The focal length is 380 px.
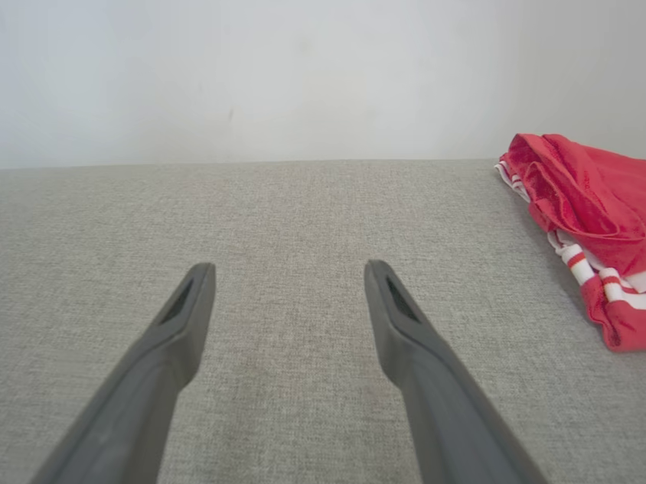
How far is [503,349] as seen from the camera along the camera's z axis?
0.551 feet

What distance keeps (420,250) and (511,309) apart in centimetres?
5.9

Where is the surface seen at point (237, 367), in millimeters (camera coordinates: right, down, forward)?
(-38, 55, 159)

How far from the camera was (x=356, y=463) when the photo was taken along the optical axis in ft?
0.426

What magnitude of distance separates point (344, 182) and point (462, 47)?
0.821 feet

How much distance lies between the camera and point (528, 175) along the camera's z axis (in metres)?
0.257

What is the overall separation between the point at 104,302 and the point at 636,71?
57.6 cm

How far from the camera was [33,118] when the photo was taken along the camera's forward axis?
0.490 meters

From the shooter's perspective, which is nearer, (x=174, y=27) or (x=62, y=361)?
(x=62, y=361)

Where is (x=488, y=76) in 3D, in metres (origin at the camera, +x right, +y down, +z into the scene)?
(0.190, -0.191, 0.446)

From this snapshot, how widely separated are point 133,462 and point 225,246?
0.581 feet

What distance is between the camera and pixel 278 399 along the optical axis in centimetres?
14.8

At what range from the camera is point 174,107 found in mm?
477

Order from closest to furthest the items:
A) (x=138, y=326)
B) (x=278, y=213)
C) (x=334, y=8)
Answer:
(x=138, y=326) → (x=278, y=213) → (x=334, y=8)

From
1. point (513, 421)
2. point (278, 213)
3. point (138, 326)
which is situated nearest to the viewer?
point (513, 421)

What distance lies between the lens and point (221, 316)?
0.594 ft

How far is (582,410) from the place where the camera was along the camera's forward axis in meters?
0.146

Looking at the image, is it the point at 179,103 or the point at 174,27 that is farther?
the point at 179,103

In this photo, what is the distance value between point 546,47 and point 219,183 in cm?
38.9

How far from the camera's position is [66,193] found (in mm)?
298

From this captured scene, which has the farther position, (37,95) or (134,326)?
(37,95)

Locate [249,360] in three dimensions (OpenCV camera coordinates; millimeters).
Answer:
(-33, 53, 162)

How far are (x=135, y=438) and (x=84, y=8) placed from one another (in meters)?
0.529
